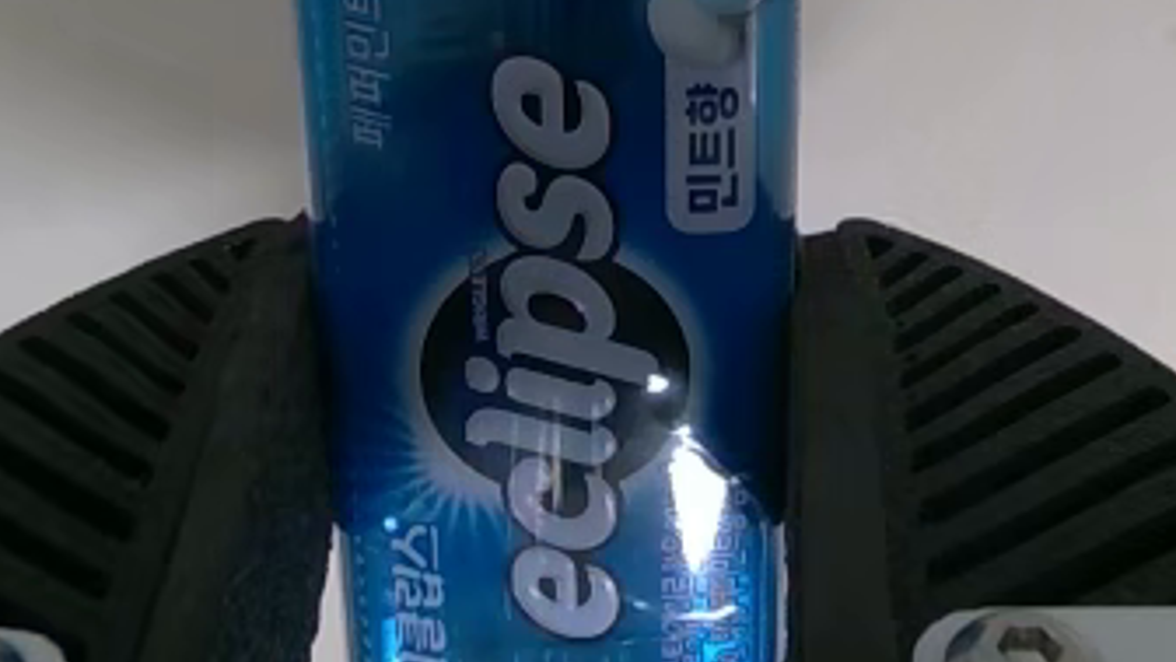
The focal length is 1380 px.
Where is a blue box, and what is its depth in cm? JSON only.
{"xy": [547, 22], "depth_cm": 9.9}
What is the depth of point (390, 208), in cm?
10.4
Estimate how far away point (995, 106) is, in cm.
17.9
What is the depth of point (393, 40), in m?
0.10
